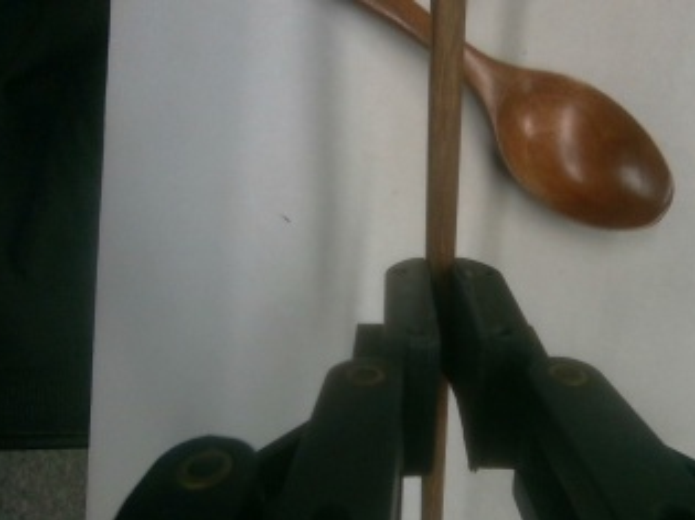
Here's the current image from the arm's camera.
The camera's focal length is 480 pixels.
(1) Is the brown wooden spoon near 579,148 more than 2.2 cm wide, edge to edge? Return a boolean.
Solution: True
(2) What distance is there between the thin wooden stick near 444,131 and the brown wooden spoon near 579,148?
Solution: Around 8.6 cm
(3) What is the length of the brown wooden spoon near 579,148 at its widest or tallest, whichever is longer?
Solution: Around 6.8 cm
